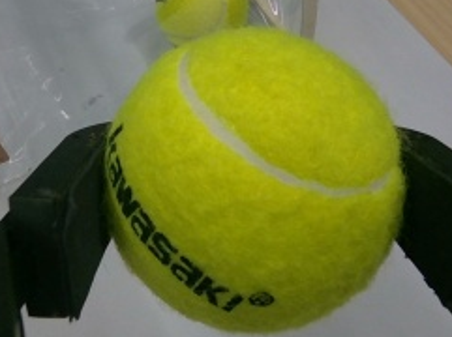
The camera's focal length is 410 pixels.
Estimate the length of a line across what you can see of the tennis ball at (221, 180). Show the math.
Physical size ≈ 5.9 cm
Edges: (105, 180), (402, 180)
Size in the image = 402 − 105 = 297 px
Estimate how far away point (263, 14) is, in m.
0.337
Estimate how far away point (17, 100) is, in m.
0.283
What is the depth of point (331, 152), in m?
0.071
